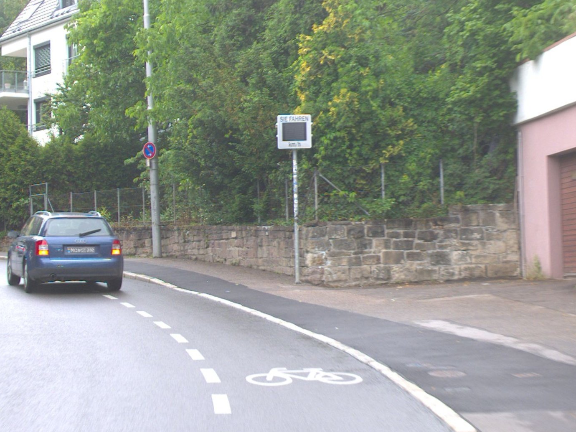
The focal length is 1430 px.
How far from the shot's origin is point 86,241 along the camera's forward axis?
24.5 meters

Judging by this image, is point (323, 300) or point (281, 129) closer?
point (323, 300)

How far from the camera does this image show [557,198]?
975 inches

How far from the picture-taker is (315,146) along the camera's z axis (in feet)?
87.4

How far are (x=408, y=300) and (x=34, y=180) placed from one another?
1045 inches

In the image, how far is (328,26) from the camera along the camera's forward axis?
27.3 m

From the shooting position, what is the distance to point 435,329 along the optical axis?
55.6 feet

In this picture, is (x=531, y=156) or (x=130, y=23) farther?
(x=130, y=23)

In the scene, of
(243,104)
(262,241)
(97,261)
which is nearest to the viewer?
(97,261)

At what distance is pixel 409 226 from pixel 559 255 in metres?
3.13

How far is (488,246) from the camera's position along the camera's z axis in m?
26.4

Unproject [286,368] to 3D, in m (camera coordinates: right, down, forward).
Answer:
(-0.01, 1.41, 13.39)

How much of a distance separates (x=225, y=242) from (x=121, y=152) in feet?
50.5

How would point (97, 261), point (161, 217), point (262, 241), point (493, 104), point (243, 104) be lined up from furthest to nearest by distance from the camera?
point (161, 217) > point (262, 241) > point (243, 104) > point (493, 104) > point (97, 261)

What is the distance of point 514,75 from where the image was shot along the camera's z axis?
25.7m

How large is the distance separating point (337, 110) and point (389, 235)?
99.9 inches

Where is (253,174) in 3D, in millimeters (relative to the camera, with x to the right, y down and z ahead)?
(-735, -874, 30754)

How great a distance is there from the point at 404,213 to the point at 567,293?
5.76 metres

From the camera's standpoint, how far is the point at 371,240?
26605 mm

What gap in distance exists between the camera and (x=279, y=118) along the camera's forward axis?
93.4ft

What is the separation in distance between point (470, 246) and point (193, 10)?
477 inches

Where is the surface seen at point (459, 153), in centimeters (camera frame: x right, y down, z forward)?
(329, -120, 2749)
